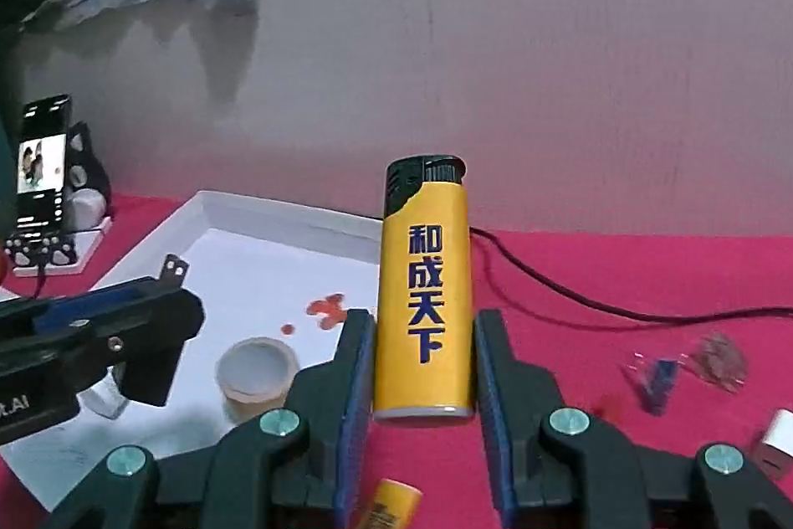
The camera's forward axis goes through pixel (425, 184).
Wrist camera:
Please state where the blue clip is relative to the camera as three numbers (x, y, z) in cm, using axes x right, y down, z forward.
13.7, 11.0, 25.9
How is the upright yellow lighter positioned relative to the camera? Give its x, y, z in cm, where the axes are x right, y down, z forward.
0.0, 2.5, 12.3
